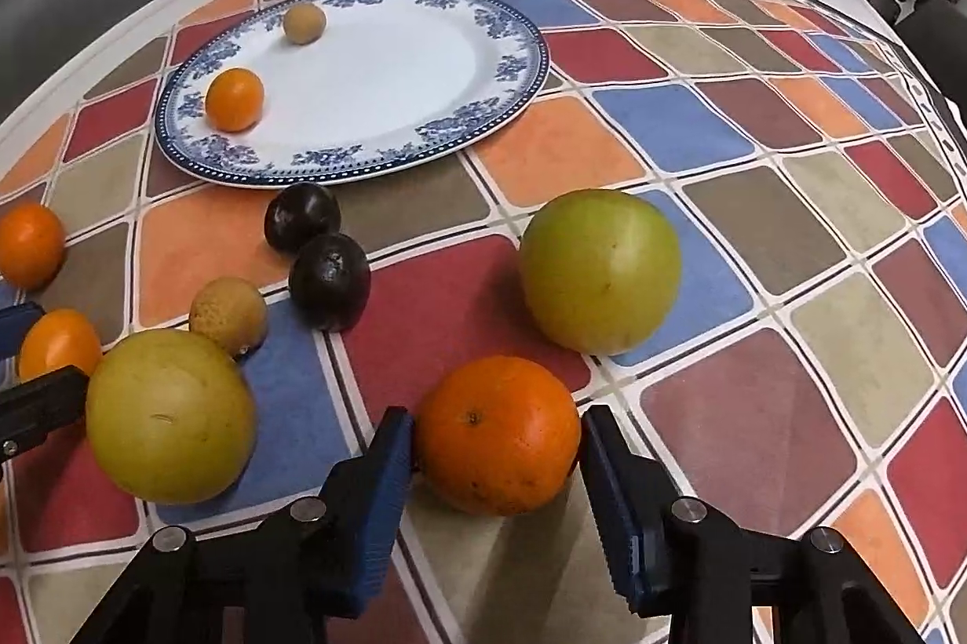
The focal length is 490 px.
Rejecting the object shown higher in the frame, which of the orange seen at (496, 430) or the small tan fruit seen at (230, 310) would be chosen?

the orange

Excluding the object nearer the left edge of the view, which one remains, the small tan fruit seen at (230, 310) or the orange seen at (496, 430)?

the orange

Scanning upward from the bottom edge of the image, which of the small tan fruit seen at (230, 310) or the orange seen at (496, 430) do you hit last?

the small tan fruit

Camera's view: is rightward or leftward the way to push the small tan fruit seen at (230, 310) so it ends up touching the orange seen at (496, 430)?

rightward

